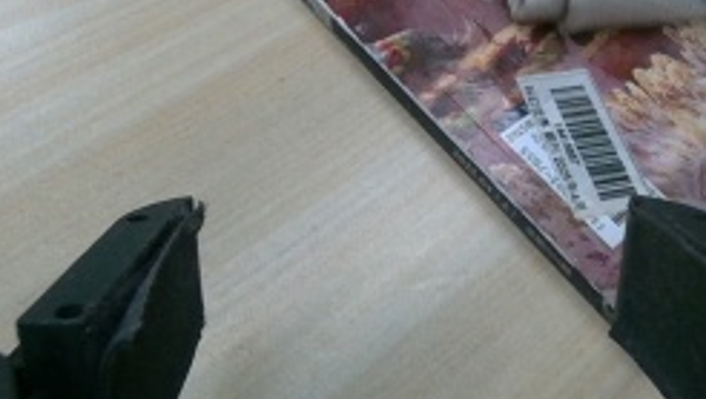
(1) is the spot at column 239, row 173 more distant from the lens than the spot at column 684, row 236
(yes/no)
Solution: yes
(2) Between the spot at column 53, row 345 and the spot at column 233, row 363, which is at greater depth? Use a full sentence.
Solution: Of the spot at column 53, row 345 and the spot at column 233, row 363, the one farther from the camera is the spot at column 233, row 363.
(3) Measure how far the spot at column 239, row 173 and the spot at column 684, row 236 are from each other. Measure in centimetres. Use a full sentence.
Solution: The Euclidean distance from the spot at column 239, row 173 to the spot at column 684, row 236 measures 9.5 centimeters.
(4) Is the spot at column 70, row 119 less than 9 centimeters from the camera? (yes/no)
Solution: no
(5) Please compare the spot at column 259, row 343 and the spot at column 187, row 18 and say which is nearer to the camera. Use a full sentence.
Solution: Out of the spot at column 259, row 343 and the spot at column 187, row 18, closest to the camera is the spot at column 259, row 343.
